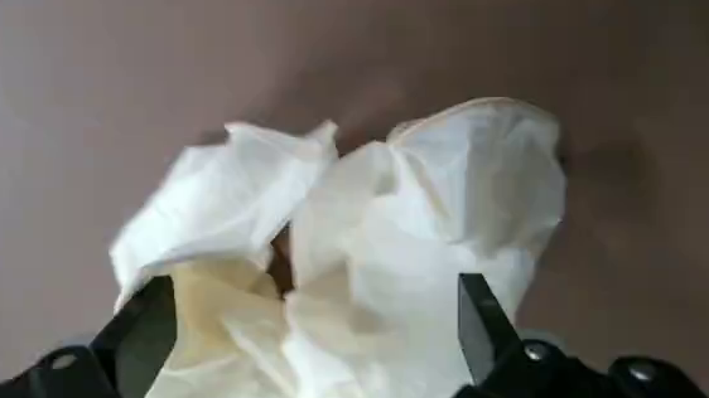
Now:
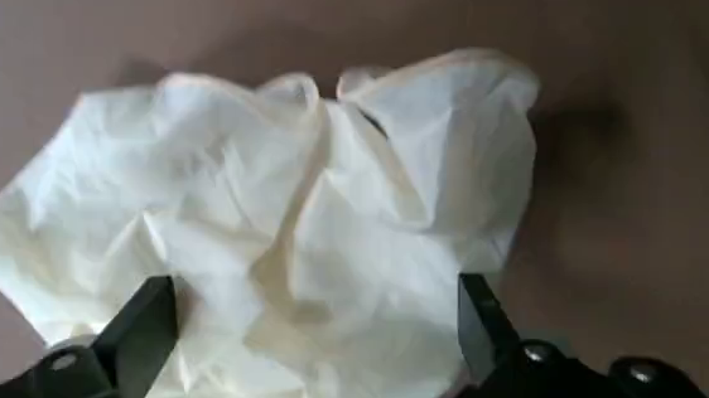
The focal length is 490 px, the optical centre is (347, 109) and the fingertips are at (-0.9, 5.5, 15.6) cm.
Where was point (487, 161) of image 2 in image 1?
[511, 187]
